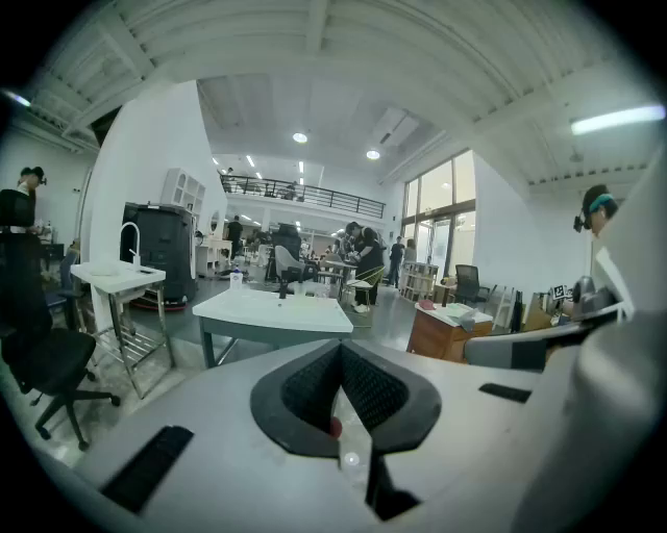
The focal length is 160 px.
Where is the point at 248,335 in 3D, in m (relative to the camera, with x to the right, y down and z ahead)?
(-0.365, 0.290, 0.567)

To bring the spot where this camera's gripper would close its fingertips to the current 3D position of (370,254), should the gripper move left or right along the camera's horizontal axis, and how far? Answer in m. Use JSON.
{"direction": "right", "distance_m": 0.447}

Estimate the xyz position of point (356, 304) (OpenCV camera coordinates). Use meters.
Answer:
(0.301, 0.603, 2.368)

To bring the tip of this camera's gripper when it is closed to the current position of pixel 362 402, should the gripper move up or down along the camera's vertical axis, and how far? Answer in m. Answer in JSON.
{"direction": "down", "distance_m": 0.030}

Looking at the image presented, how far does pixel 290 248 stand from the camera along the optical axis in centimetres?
237.6

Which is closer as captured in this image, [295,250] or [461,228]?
[295,250]

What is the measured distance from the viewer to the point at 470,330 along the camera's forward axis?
0.870m

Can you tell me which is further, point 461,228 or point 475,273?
point 461,228

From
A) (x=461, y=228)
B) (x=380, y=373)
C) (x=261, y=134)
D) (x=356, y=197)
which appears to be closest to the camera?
(x=380, y=373)

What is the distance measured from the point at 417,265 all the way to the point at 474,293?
4.269 ft

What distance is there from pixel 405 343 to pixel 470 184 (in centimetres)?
446.1

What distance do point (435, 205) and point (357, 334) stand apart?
16.256ft

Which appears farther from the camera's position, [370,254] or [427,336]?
[370,254]

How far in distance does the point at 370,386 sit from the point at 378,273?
1.882 meters

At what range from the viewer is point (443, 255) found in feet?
13.308

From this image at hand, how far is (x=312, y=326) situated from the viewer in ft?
2.029

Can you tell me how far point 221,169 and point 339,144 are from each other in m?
4.856

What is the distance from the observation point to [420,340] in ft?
3.565

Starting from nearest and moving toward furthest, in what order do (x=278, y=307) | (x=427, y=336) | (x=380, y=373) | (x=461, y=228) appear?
(x=380, y=373)
(x=278, y=307)
(x=427, y=336)
(x=461, y=228)

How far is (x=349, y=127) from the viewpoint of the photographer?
416.2 cm

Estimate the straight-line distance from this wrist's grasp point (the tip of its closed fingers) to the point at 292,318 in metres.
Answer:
0.610

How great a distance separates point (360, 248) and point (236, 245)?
178.67 inches

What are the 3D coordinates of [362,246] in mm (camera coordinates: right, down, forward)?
(343, -267, 2151)

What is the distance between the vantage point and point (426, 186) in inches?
194.06

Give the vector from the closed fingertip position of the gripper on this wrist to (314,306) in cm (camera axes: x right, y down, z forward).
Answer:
(-13.5, 17.4, 73.4)

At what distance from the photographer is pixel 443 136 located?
128.64 inches

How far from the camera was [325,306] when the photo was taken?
882 millimetres
